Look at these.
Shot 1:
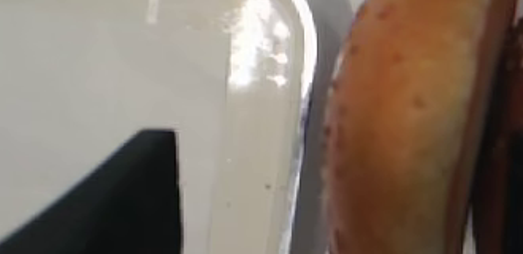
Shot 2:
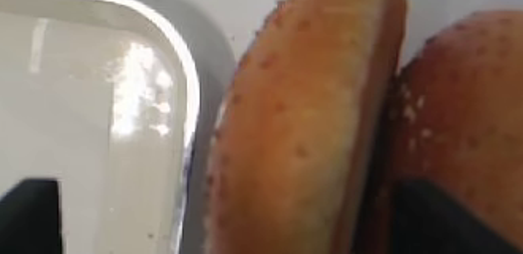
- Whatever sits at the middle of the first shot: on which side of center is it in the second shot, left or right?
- Left.
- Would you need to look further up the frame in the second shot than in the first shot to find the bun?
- No.
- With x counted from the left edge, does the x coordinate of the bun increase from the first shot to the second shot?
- No.
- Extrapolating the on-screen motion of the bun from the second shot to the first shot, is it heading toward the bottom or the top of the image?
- The top.
